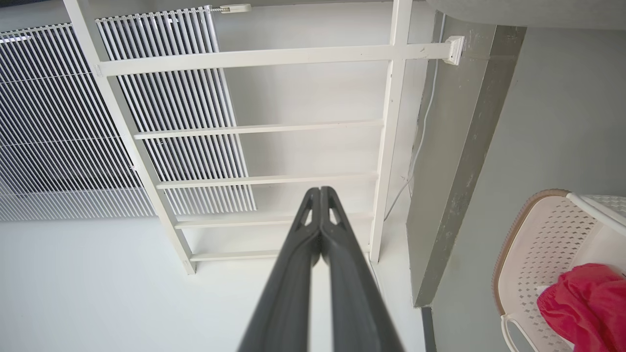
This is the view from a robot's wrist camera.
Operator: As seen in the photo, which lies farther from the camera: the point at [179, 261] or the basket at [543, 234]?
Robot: the point at [179, 261]
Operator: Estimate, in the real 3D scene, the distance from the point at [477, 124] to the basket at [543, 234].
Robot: 12.9 inches
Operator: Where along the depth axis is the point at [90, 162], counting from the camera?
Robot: 42.3 inches
